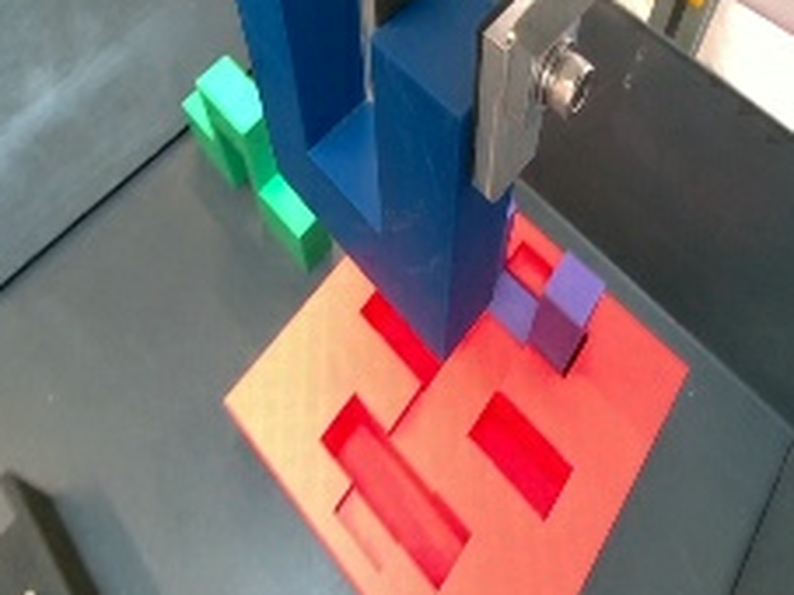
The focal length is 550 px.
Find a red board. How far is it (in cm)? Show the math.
Position in the image: (473, 498)
Edge pixels: (259, 359), (611, 531)
Size in the image = √((611 − 259)² + (531 − 359)²) = 392 px
Actual size ≈ 24.6 cm
Distance from the camera = focal length × actual size ÷ size in the image = 550 × 24.6 ÷ 392 = 34.5 cm
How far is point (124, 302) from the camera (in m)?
0.458
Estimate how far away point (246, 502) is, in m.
0.393
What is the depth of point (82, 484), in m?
0.397
